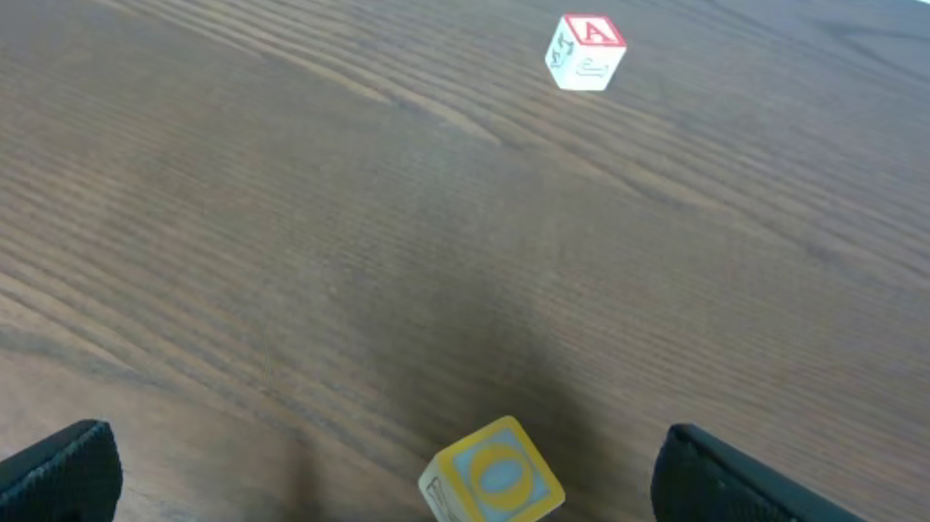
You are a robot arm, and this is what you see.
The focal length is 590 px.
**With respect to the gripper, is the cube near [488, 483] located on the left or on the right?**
Right.

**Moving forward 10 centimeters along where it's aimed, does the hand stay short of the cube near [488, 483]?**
No.

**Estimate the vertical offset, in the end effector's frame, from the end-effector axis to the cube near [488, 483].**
6.4 centimeters down.

